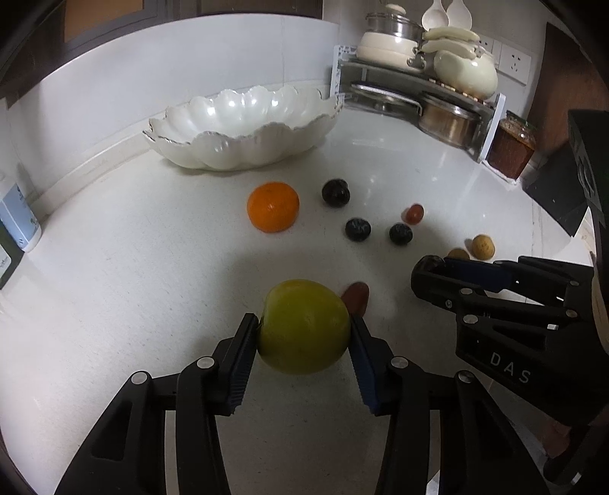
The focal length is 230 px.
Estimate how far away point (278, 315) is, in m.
0.097
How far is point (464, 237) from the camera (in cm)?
21.0
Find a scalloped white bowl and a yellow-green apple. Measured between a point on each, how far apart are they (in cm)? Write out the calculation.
Scalloped white bowl: pixel (246, 125), depth ≈ 35.8 cm
Yellow-green apple: pixel (304, 326), depth ≈ 9.3 cm
Difference across the image ≈ 28.0 cm
Depth difference = 35.8 - 9.3 = 26.5 cm
Straight-line distance = sqrt(difference across the image^2 + depth difference^2) = sqrt(28.0^2 + 26.5^2) = 38.6 cm
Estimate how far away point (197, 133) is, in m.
0.327
